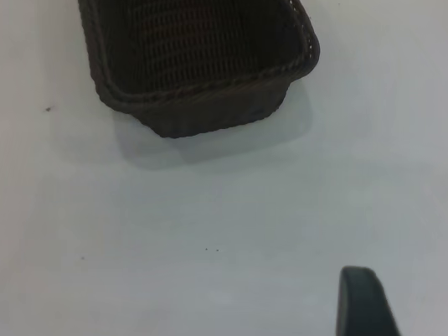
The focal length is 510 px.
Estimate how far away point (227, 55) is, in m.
0.569
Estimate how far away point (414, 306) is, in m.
0.434
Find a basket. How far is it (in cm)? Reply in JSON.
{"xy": [206, 114], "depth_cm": 46.9}
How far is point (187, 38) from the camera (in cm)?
58.1
